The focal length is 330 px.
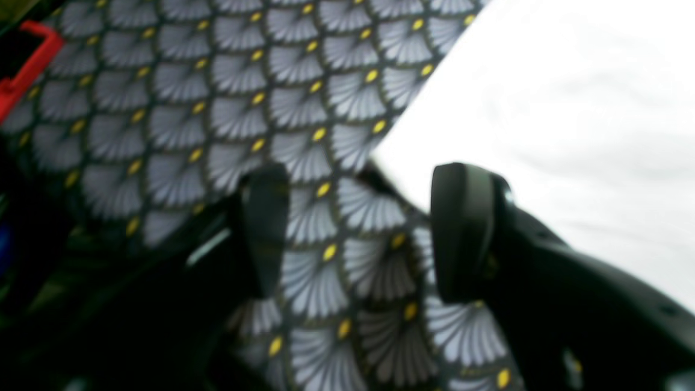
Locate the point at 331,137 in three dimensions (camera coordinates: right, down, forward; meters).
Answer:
(-0.007, -0.027, 0.152)

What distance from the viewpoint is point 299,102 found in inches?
6.33

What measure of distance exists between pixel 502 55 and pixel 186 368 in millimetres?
182

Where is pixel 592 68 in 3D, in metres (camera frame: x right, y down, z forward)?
(0.121, -0.063, 0.157)

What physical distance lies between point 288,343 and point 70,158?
134mm

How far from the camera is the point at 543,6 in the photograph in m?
0.17

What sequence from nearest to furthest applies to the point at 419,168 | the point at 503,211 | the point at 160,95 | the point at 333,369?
the point at 503,211 → the point at 333,369 → the point at 419,168 → the point at 160,95

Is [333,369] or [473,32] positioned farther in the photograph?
[473,32]

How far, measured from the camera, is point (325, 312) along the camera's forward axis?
12.4 cm

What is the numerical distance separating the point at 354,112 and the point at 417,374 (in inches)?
4.48

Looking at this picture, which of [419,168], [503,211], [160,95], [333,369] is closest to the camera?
[503,211]

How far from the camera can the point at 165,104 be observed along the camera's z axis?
16.6 centimetres

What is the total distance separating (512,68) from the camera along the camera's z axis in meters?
0.16

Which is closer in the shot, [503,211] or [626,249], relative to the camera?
[503,211]

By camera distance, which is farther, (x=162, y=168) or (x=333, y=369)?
(x=162, y=168)

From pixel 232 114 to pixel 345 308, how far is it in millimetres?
105

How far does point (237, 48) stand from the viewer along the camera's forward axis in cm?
17.6

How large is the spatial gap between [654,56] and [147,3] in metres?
0.28

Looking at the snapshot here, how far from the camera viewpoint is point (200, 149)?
0.15 meters

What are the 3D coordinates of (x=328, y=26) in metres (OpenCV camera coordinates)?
(-0.010, -0.090, 0.177)

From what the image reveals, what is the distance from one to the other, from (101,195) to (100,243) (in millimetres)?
22

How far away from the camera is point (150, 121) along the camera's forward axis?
163 millimetres

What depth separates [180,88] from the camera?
16.9cm
